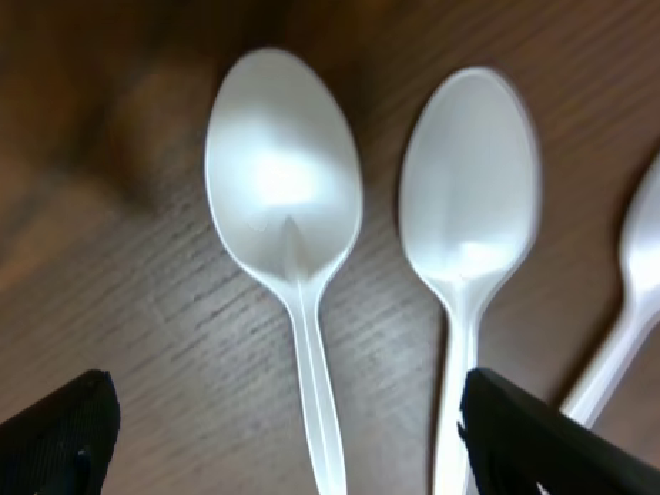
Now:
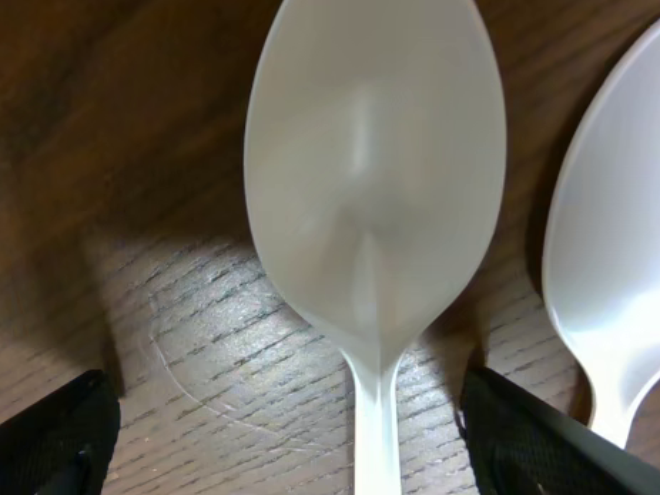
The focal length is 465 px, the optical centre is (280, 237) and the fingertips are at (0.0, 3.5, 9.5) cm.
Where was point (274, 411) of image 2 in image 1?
[241, 348]
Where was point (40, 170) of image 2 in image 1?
[74, 190]
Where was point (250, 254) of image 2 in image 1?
[215, 238]
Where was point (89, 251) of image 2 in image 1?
[106, 243]
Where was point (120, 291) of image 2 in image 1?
[127, 269]
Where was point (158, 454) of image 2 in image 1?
[159, 390]
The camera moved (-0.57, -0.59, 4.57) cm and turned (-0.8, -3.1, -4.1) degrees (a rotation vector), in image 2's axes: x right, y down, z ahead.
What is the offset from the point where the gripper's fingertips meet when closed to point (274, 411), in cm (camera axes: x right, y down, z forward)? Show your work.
Match in image 1: (241, 348)
Lens distortion: small
Corrected for the turn = (241, 348) rotated by (0.8, 3.1, 4.1) degrees = (259, 339)
Shift in y = 339 - 411 = -72 px
Pixels from centre = 339 - 237 = 102 px
Depth = (focal length · move down - pixels from centre · move ahead) / shift = (465 · (-0.59) - 102 · 4.57) / (-72) = (-274.35 - 466.14) / (-72) = -740.49 / (-72) = 10.3 cm
Right of the camera = (x - centre x) · depth / focal length = (274 - 280) · 10.3 / 465 = -0.1 cm
Down from the camera = (y - centre y) · depth / focal length = (411 - 237) · 10.3 / 465 = 3.9 cm
Offset = (right, down, depth) - fingertips = (-0.1, 3.9, 10.3) - (0.0, 3.5, 9.5) = (-0.1, 0.4, 0.8) cm
Is that point where the fingertips would close? maybe
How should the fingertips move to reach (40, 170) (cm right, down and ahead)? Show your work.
Match in image 1: (74, 190)
Lens distortion: small
Corrected for the turn = (74, 190) rotated by (0.8, 3.1, 4.1) degrees = (107, 171)
Shift in x = 107 - 40 = 67 px
Pixels from centre = 107 - 280 = -173 px
Depth = (focal length · move right - pixels from centre · move ahead) / shift = (465 · (-0.57) - (-173) · 4.57) / 67 = (-265.05 - (-790.61)) / 67 = 525.56 / 67 = 7.8 cm
Right of the camera = (x - centre x) · depth / focal length = (40 - 280) · 7.8 / 465 = -4.0 cm
Down from the camera = (y - centre y) · depth / focal length = (170 - 237) · 7.8 / 465 = -1.1 cm
Offset = (right, down, depth) - fingertips = (-4.0, -1.1, 7.8) - (0.0, 3.5, 9.5) = (-4.0, -4.6, -1.7) cm
Is that point where the fingertips would close? no
